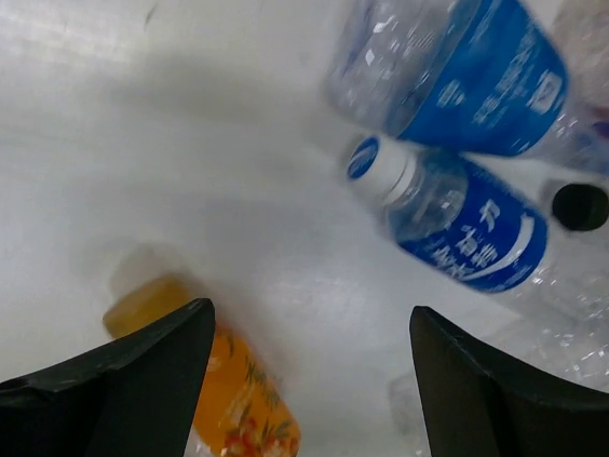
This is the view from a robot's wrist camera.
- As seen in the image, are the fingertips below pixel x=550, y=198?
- yes
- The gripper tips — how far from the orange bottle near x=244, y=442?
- 9.8 cm
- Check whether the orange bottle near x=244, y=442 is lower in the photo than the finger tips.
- yes
